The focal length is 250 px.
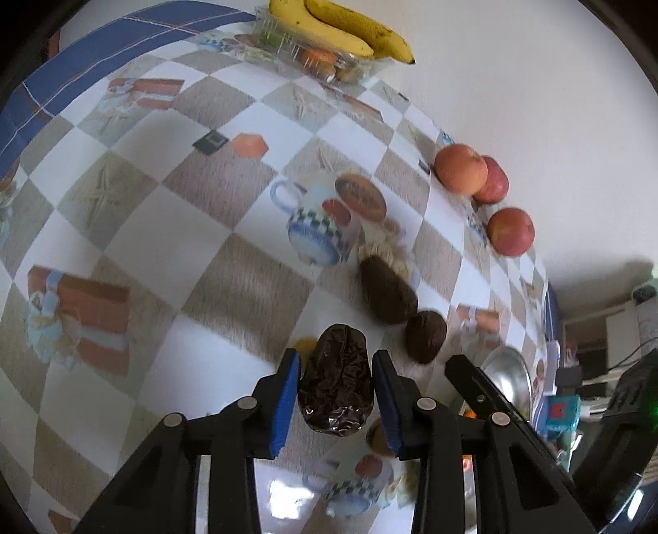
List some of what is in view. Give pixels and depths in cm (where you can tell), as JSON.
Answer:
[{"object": "dark wrinkled avocado", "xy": [337, 386], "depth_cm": 10.2}, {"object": "small yellow fruit", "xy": [304, 345]}]

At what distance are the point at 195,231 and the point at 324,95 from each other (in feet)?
0.677

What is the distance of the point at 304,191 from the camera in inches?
7.01

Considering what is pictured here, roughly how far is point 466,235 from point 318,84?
25.1cm

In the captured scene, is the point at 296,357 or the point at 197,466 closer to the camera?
the point at 197,466

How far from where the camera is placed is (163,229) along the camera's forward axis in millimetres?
125

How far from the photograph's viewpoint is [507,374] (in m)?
0.250

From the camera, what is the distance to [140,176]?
0.121 m

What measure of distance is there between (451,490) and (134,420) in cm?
14.9

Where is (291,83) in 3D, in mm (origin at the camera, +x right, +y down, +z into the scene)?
(-44, -218, 199)

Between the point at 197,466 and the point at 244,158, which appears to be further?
the point at 244,158

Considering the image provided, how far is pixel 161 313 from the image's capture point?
116 mm

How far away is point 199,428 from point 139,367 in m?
0.072

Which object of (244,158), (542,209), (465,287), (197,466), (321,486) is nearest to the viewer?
(197,466)

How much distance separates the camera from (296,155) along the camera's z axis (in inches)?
7.14

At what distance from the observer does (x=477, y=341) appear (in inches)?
9.52

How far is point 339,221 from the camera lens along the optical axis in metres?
0.187

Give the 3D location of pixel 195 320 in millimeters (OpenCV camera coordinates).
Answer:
(-77, 18, 126)
